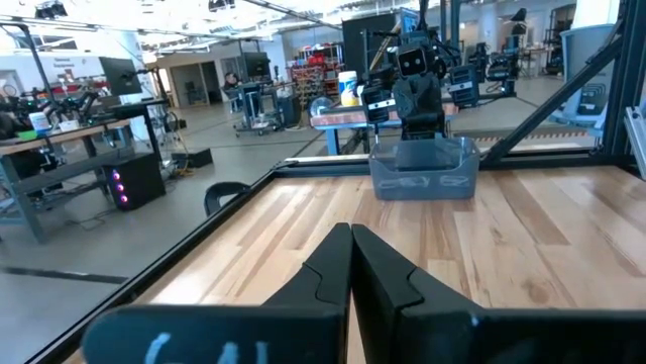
**Question:** I'd like to know the width of the grey bin at pixel <409, 158>.
**Answer:** Side to side, the width of the grey bin at pixel <409, 158> is about 18.6 cm.

**Question:** Need depth of the grey bin at pixel <409, 158> from the camera.
**Answer:** The camera sees the grey bin at pixel <409, 158> at a depth of 72.0 cm.

